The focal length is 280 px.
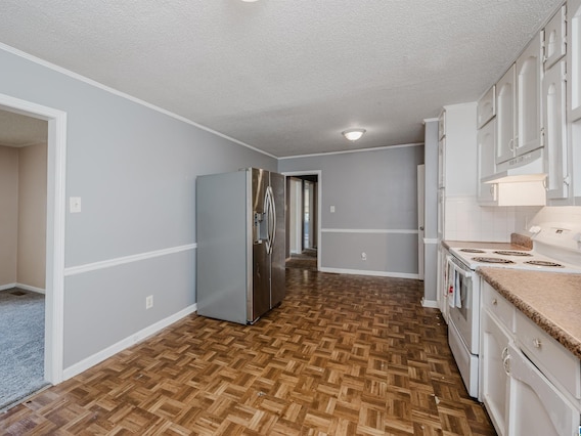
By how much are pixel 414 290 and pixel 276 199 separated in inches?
100

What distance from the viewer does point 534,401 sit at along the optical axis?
108 cm

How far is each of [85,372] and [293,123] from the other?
323 cm

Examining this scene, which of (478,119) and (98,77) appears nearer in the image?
(98,77)

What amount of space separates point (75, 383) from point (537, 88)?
3.64m

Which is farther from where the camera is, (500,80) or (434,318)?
(434,318)

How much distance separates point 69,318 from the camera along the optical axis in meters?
2.02

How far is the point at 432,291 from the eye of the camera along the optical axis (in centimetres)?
349

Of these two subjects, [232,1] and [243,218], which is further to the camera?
[243,218]

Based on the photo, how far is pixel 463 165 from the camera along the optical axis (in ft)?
9.79

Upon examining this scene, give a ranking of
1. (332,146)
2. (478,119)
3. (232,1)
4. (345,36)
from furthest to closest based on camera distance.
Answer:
(332,146) → (478,119) → (345,36) → (232,1)

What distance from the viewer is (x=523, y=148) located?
1884 millimetres

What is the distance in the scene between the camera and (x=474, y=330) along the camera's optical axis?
5.99ft

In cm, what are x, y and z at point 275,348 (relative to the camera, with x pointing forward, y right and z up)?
(248, -14, -117)

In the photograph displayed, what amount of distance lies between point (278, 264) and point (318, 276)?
1761 millimetres

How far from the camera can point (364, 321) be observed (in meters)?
3.08

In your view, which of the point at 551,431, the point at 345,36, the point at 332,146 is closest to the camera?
the point at 551,431

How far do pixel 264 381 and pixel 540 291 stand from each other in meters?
1.71

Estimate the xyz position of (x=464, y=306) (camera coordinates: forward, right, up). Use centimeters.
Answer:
(198, 120, -61)

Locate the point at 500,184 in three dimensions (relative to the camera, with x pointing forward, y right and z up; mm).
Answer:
(2507, 1815, 289)

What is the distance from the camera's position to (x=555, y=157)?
1556 millimetres

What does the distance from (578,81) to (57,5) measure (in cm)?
261

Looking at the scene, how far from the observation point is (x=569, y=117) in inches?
56.6
